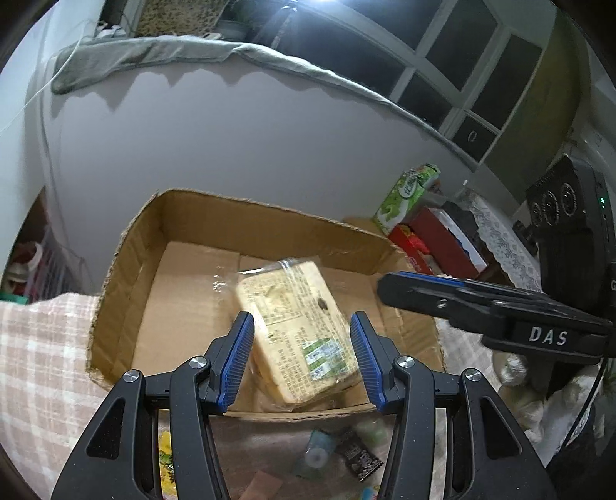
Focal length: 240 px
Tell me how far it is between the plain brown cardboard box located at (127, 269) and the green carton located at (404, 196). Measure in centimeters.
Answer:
Around 83.6 cm.
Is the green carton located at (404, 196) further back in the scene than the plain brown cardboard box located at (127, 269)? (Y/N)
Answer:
Y.
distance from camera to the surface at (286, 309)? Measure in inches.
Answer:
Around 6.9 in.
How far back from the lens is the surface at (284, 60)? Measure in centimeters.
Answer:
Around 36.5 cm.
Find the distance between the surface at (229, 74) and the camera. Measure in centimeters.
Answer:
Around 35.4 cm.
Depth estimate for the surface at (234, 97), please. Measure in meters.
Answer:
Around 0.399 m.
